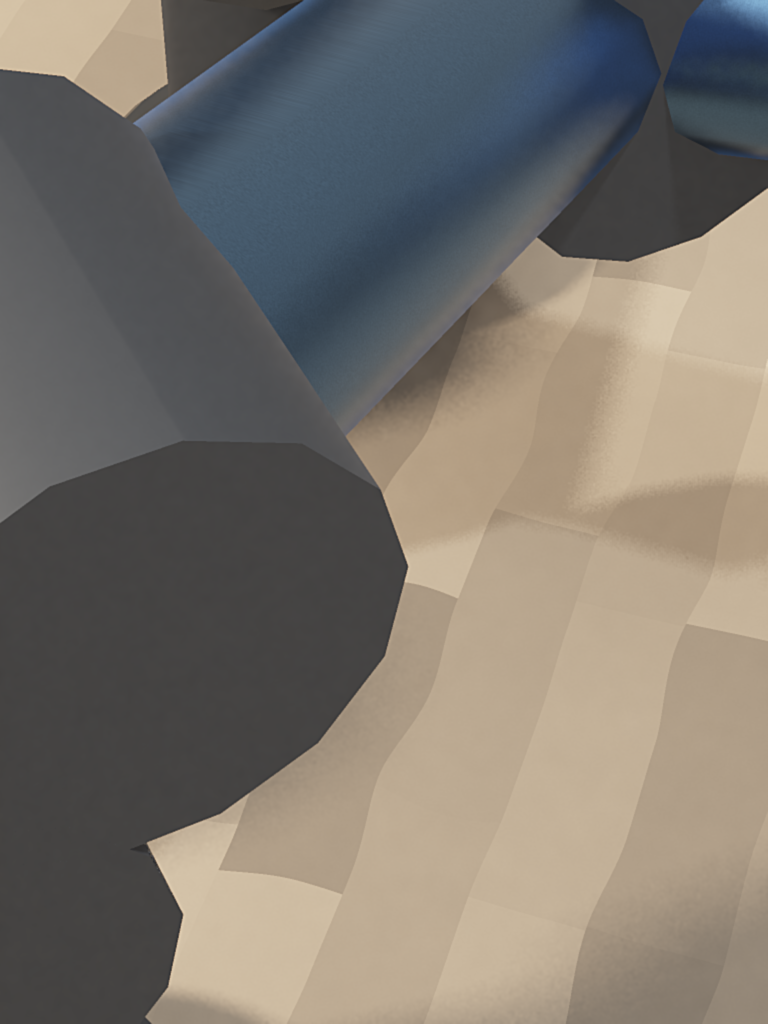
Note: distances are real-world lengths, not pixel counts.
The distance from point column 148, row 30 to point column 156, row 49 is 1.3 centimeters.
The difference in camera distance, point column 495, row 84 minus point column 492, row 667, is -21.3 centimeters.
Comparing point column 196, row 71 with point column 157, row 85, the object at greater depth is point column 157, row 85.
